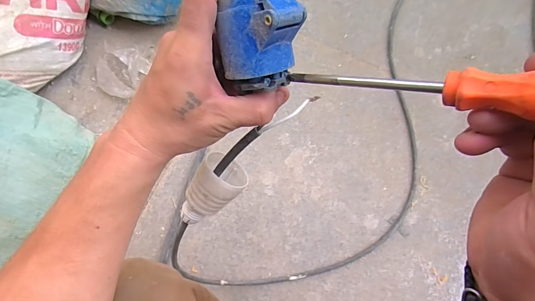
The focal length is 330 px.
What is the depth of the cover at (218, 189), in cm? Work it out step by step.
Endpoints: (182, 220), (239, 163)
Real size ≈ 8.2 cm
Size in the image = sqrt((239 - 182)^2 + (220 - 163)^2) = 81 px
Distance from the camera = focal length * real size / size in the image = 330 * 8.2 / 81 = 33.4 cm
